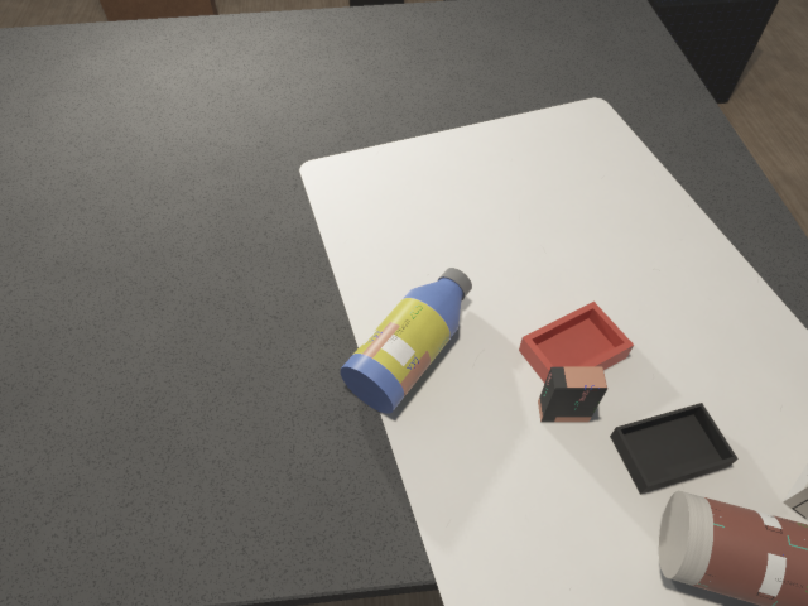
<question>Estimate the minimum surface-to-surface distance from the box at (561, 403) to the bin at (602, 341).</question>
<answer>0.004 m.</answer>
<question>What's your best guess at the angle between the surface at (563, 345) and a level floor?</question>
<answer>0°.</answer>
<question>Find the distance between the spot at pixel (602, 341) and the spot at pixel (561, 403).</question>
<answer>0.098 m.</answer>
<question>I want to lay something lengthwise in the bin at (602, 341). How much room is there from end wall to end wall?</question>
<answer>0.068 m.</answer>
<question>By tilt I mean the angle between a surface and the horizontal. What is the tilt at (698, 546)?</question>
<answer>27°.</answer>
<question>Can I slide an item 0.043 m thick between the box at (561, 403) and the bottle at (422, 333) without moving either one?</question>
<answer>Yes.</answer>
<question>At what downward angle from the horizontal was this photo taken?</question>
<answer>54°.</answer>
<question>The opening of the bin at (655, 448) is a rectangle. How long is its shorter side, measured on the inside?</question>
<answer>0.044 m.</answer>
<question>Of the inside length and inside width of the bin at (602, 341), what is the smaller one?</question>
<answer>0.042 m.</answer>
